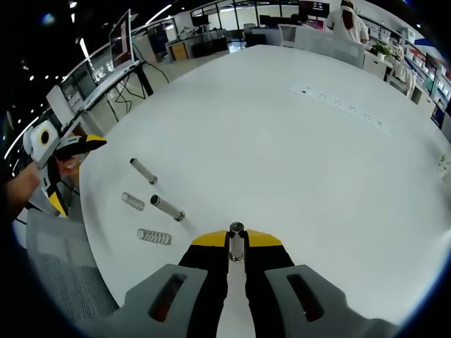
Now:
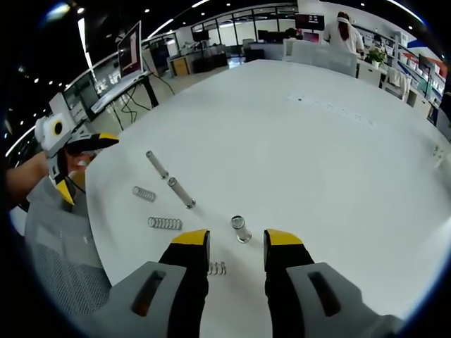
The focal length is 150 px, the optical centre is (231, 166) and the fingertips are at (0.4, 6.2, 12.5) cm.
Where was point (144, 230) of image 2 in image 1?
[134, 241]
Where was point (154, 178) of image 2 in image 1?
[143, 183]
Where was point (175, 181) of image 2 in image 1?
[159, 199]
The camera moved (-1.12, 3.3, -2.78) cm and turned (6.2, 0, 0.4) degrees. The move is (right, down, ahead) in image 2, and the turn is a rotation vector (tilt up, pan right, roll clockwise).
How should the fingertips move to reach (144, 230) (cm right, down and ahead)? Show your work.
Match in image 1: (134, 241)
Lens distortion: too large to triangulate
Depth by eye ~ 18.2 cm
Right of the camera ~ -13.3 cm
Down from the camera ~ 9.7 cm
Offset = (right, down, depth) - fingertips = (-13.3, 9.7, 18.2) - (0.4, 6.2, 12.5) = (-13.7, 3.5, 5.7) cm
Between the fingers? no
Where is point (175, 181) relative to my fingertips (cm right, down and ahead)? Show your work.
Match in image 1: (159, 199)
Lens distortion: too large to triangulate
Depth by eye ~ 16.2 cm
Right of the camera ~ -6.4 cm
Down from the camera ~ 1.7 cm
Offset = (right, down, depth) - fingertips = (-6.4, 1.7, 16.2) - (0.4, 6.2, 12.5) = (-6.8, -4.5, 3.7) cm
Between the fingers? no
